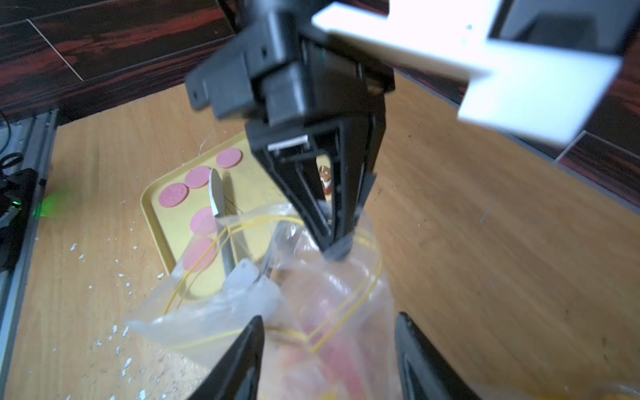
the crumbs at [114, 329] vs the yellow tray at [149, 217] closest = The crumbs
point [312, 89] depth (from camera) = 84 mm
point [181, 68] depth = 594 mm
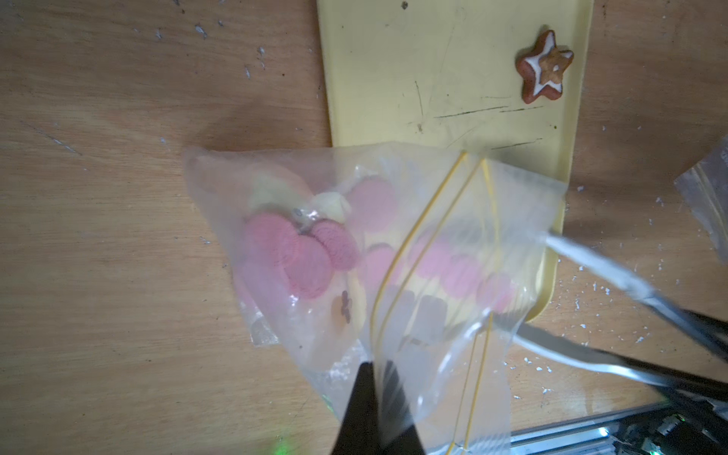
point [112, 164] vs point [196, 429] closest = Point [112, 164]
point [665, 276] depth (from camera) = 343 mm
point [118, 203] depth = 179 mm
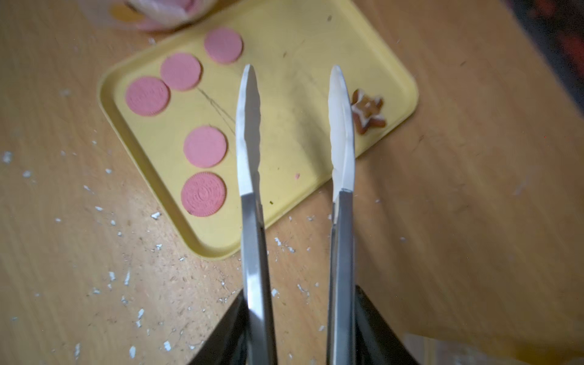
point [527, 14] vs point [462, 213] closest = Point [462, 213]
point [409, 99] depth (from camera) = 256 mm
the yellow tray at [294, 41] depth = 254 mm
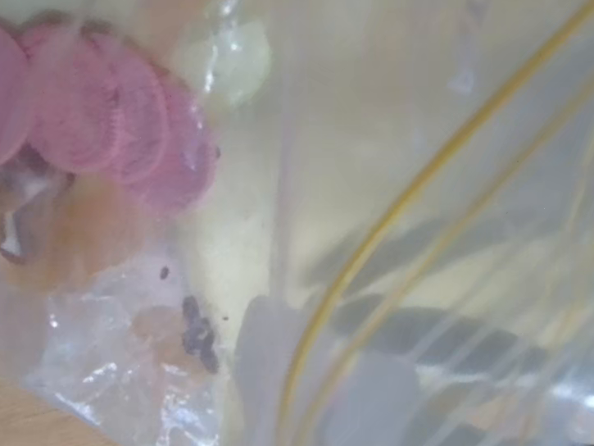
point [59, 407] vs point [148, 68] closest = Point [148, 68]
point [185, 252] depth (from camera) = 199 mm
point [242, 192] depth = 200 mm
